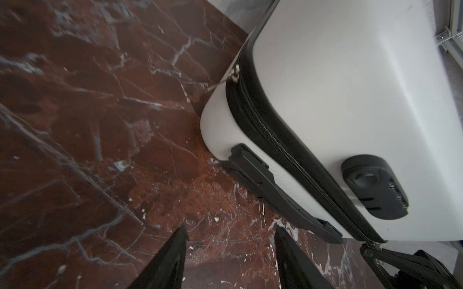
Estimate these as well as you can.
In the wrist view, the vertical jog that puts the tool tip in line with the luggage located at (330, 123) is 46mm up.
Ignoring sideways offset, the luggage located at (330, 123) is ahead of the fingertips along the tool axis by 53mm.
